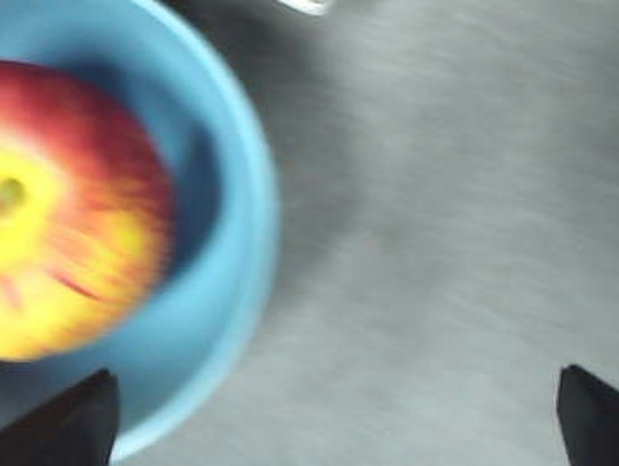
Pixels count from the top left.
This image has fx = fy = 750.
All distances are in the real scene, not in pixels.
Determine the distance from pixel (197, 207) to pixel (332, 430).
7.8 centimeters.
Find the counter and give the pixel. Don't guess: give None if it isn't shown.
(591, 147)
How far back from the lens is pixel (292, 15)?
23.0 centimeters.
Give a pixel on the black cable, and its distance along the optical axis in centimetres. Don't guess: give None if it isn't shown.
None
